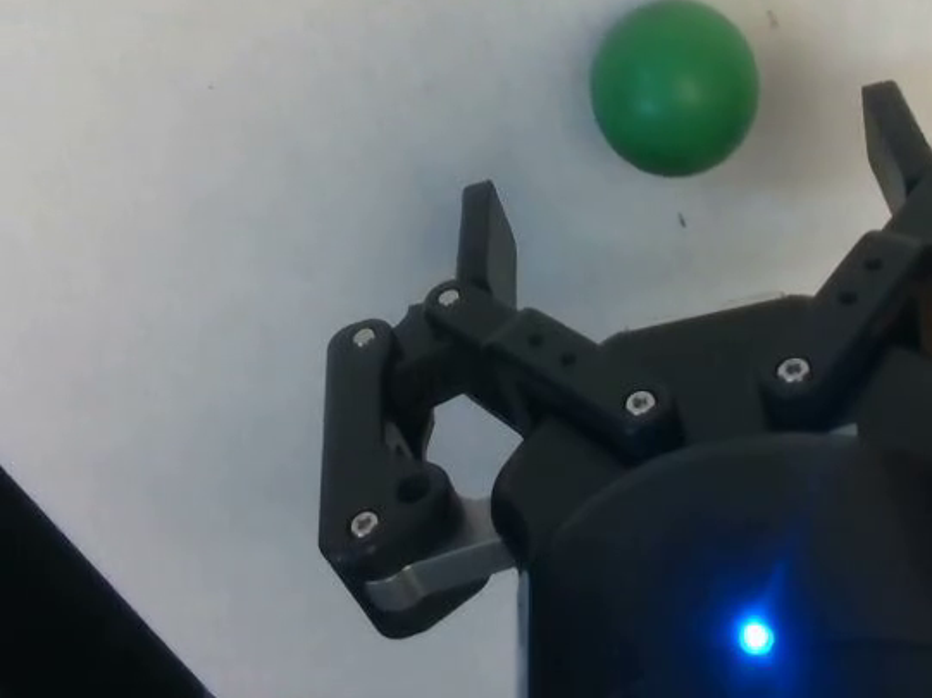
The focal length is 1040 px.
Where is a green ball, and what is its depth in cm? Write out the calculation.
Location: (676, 73)
Edge pixels: (591, 87), (758, 87)
Size in the image = 758 - 591 = 167 px
Physical size ≈ 4.1 cm
Distance from the camera = focal length × physical size / size in the image = 1040 × 4.1 / 167 = 25.5 cm
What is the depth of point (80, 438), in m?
0.413
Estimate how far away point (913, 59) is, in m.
0.282
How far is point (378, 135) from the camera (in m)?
0.310
